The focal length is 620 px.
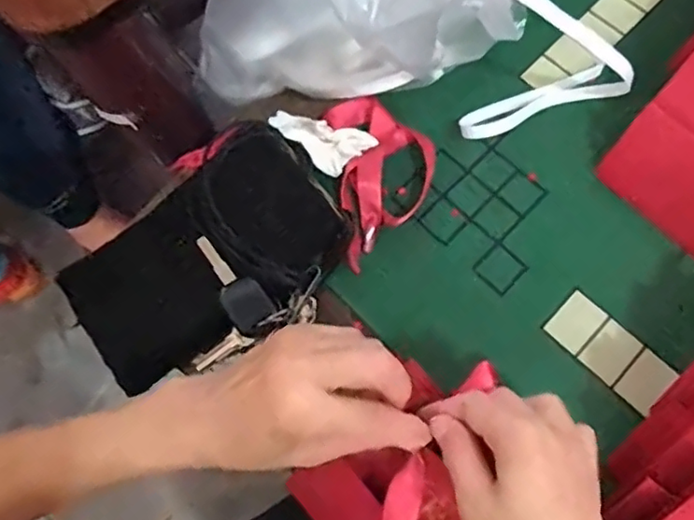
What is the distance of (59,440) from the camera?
0.36m

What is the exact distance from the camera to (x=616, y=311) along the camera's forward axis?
1.401ft

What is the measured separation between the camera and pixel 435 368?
16.69 inches

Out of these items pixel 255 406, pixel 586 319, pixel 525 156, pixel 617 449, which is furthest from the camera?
pixel 525 156

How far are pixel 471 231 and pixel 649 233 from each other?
13.7 centimetres

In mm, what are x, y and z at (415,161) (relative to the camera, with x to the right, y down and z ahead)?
(54, -78, 478)

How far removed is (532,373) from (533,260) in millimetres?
85

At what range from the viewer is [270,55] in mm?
432

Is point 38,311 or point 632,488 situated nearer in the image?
point 632,488

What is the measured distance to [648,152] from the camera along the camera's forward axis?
16.98 inches

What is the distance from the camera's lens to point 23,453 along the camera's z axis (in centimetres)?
35.6

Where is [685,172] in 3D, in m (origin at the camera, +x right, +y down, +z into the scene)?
(0.245, -0.064, 0.420)

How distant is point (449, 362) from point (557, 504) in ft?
0.54

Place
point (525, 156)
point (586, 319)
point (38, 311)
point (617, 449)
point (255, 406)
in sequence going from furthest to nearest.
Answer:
point (38, 311)
point (525, 156)
point (586, 319)
point (617, 449)
point (255, 406)

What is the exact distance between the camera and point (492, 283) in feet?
1.45

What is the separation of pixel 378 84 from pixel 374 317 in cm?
17.7

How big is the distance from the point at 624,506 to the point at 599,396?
7.9 cm

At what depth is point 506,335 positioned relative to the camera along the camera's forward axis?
429mm

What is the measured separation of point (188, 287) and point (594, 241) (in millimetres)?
296

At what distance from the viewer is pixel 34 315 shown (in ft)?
3.41

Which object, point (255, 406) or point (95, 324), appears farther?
point (95, 324)

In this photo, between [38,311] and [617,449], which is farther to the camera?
[38,311]

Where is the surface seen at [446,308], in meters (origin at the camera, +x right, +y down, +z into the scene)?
(0.072, 0.035, 0.439)
